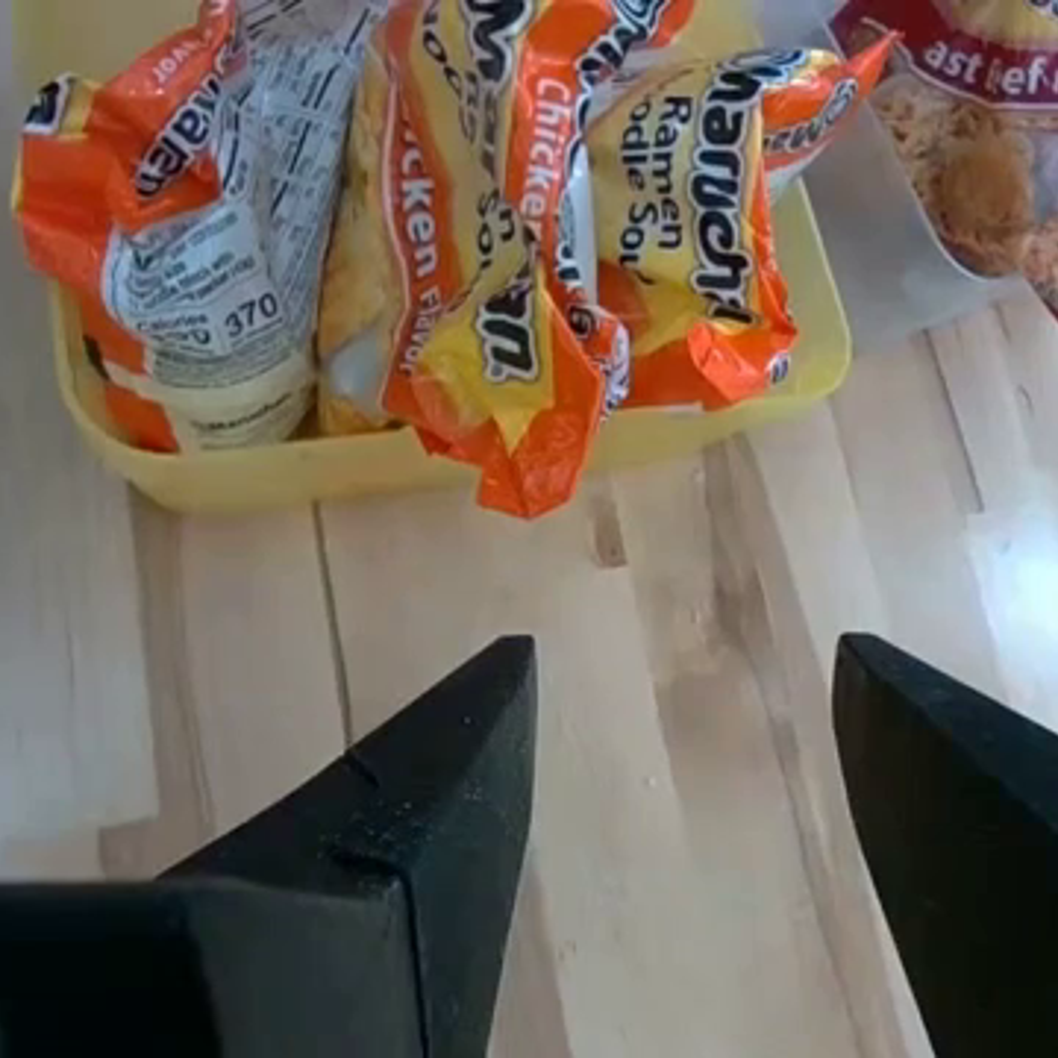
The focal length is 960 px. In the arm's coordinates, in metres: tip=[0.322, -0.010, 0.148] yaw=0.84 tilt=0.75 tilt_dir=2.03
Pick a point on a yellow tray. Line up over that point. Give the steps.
Yellow tray: at (336, 468)
Where the gripper would land: (463, 780)
Offset right in the picture ≈ -0.041 m
Offset up in the picture ≈ 0.064 m
Picture right, in the arm's axes = (cos(yaw), sin(yaw)) = (cos(0.84), sin(0.84)) = (0.667, 0.745)
Picture up, in the arm's axes = (-sin(yaw), cos(yaw)) = (-0.745, 0.667)
Move = offset right × picture right + offset up × picture up = -0.041 × (0.667, 0.745) + 0.064 × (-0.745, 0.667) = (-0.075, 0.012) m
Goal = tip + move = (0.322, -0.010) + (-0.075, 0.012) = (0.247, 0.002) m
Distance to move = √((-0.075)² + 0.012²) = 0.076 m
Already lined up (within 0.02 m)? 0.076 ≥ 0.02, so no
